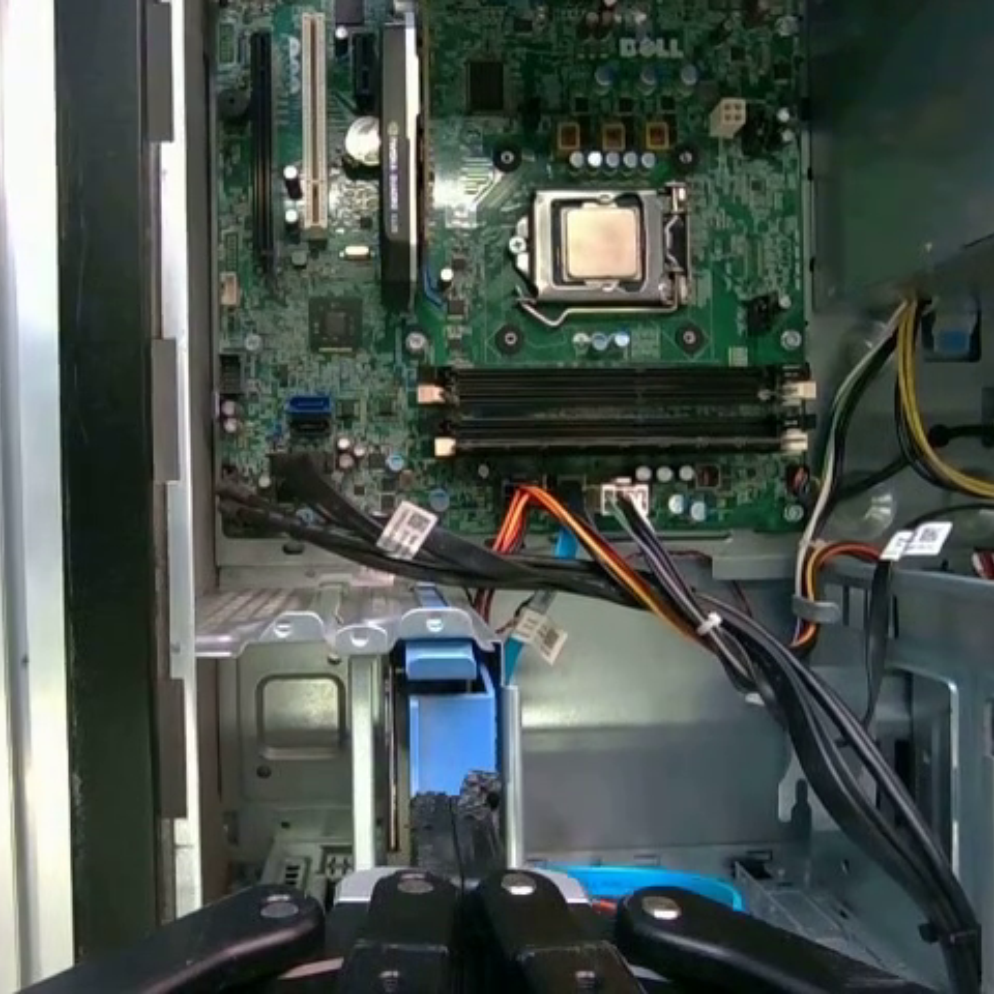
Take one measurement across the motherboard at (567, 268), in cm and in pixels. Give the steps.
True span ≈ 24.3 cm
Edge pixels: (218, 268), (802, 268)
Apparent span = 802 - 218 = 584 px
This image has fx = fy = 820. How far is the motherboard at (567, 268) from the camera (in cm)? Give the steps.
Depth = focal length · true span / apparent span = 820 · 24.3 / 584 = 34.1 cm
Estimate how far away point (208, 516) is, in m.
0.318
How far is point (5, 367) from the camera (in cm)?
34.6
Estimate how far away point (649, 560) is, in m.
0.291
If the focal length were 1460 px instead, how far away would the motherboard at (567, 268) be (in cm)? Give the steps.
Depth = focal length · true span / apparent span = 1460 · 24.3 / 584 = 60.8 cm
